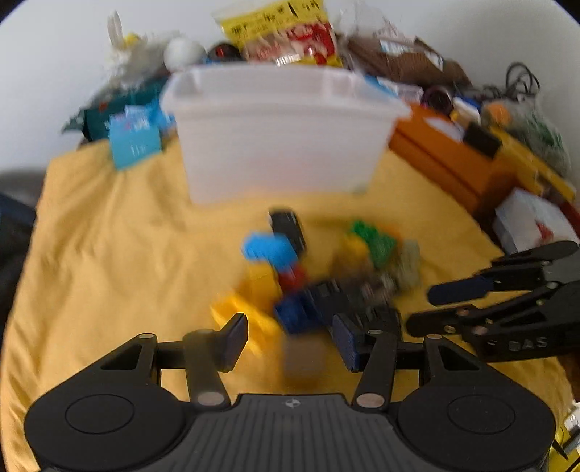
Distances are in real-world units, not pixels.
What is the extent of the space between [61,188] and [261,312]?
13.88 inches

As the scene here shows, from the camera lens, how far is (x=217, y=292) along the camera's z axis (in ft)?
0.773

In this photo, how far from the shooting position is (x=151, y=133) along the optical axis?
346mm

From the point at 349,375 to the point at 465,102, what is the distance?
57.2 cm

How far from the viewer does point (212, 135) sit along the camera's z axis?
9.49 inches

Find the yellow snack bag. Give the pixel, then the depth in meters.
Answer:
[279, 31], 0.457 meters

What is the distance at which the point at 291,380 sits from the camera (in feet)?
0.631

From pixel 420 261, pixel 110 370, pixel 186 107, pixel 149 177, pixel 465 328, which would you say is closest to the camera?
pixel 110 370

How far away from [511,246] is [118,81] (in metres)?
0.813

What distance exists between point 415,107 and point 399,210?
28.6 cm

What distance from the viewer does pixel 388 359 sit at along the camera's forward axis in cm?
7.9

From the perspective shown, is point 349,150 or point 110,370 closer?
point 110,370

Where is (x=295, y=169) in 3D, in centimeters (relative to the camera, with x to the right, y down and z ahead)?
(0.9, -10.2, 30.5)

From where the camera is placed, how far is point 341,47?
0.478m

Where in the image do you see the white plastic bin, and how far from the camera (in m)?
[282,131], 0.256 m

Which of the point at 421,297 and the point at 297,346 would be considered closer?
the point at 297,346

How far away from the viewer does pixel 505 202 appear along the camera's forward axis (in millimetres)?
327

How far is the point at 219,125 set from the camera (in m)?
0.233

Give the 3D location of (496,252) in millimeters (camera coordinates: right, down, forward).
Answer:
(304, -6, 309)
